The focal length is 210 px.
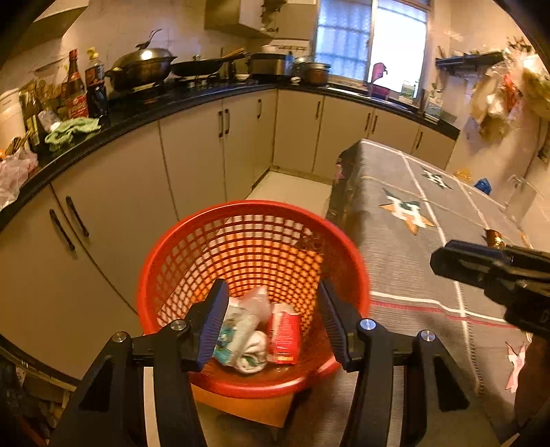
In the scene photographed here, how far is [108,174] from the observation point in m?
0.423

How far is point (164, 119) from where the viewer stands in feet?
1.801

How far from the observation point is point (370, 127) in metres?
1.277

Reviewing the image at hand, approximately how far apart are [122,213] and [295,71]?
184.3cm

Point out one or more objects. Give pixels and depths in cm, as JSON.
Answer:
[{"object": "red basket", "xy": [193, 241], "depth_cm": 23.0}]

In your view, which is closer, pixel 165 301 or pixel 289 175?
pixel 165 301

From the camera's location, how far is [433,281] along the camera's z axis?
18.1 cm

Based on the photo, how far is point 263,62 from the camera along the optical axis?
1205 millimetres

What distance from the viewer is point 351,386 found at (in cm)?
11.0

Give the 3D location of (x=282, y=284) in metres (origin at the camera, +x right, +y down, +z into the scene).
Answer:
(0.012, 0.079, 0.290)

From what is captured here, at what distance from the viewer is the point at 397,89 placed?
1.412 metres

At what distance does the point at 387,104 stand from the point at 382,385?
1.653 m

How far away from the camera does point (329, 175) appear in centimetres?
164.2

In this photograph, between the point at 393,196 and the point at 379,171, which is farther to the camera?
the point at 379,171

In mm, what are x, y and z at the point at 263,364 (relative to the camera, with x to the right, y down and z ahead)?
(-14, 185, 245)

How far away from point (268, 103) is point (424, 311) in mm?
1465

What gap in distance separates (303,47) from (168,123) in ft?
5.594

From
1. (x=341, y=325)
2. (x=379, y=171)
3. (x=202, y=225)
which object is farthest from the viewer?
(x=379, y=171)
